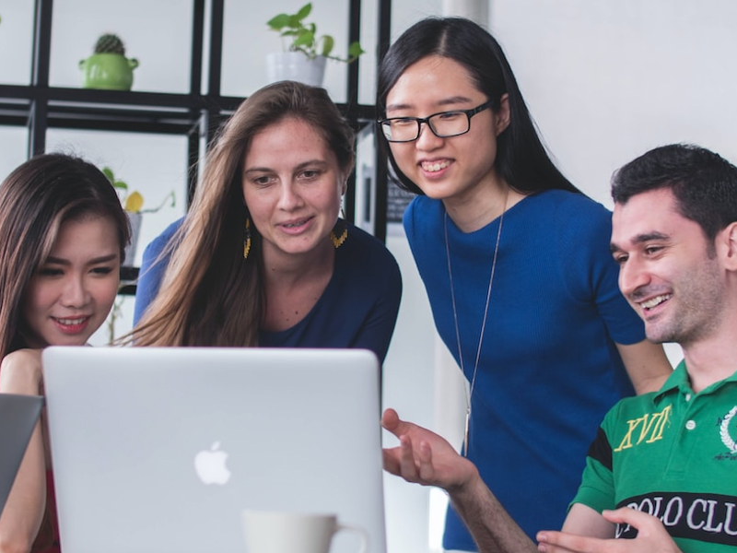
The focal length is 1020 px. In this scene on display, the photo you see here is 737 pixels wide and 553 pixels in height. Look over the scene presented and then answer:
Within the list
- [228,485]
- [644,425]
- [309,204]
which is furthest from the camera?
[309,204]

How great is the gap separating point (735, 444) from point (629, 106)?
227cm

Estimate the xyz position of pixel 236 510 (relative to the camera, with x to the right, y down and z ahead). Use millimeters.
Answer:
(-137, 243, 1059)

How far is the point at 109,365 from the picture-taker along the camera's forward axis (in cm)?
109

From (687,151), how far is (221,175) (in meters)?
0.83

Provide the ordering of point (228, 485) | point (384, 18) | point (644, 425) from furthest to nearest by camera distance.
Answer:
point (384, 18) > point (644, 425) > point (228, 485)

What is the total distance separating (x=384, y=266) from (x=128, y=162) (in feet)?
4.88

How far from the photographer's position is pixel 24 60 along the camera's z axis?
3.27 metres

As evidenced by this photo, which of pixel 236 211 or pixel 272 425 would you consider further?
pixel 236 211

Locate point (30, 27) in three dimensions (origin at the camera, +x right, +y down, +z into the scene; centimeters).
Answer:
(-109, -80, 327)

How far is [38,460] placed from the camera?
1.43 m

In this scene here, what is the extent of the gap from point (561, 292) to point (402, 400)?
5.42 ft

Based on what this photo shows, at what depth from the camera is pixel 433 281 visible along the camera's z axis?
2058 millimetres

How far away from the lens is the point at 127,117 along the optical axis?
3128mm

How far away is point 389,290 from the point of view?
210 cm

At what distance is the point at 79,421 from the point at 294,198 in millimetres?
834

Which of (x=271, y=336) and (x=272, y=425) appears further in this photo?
(x=271, y=336)

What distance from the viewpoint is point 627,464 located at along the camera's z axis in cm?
151

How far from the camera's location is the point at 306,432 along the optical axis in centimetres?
105

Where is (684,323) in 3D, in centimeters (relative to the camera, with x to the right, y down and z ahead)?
(46, 7, 148)

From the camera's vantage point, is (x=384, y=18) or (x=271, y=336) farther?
(x=384, y=18)

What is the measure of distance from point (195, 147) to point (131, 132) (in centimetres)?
21

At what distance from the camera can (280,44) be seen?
3445mm
